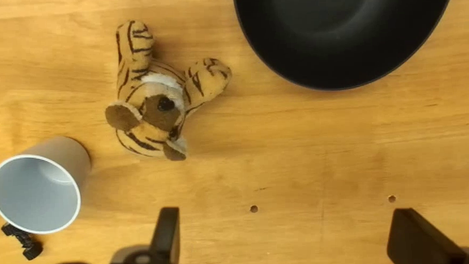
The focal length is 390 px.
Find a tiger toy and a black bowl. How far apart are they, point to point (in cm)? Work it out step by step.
Tiger toy: at (164, 93), depth: about 28.6 cm
Black bowl: at (333, 33), depth: about 36.8 cm
Offset in the image plane: about 16.6 cm
Depth offset = 36.8 - 28.6 = 8.2 cm
Straight-line distance = sqrt(offset in the image plane^2 + depth offset^2) = sqrt(16.6^2 + 8.2^2) = 18.5 cm
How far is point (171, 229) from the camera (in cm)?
13.6
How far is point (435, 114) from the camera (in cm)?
40.6
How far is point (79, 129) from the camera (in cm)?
40.7
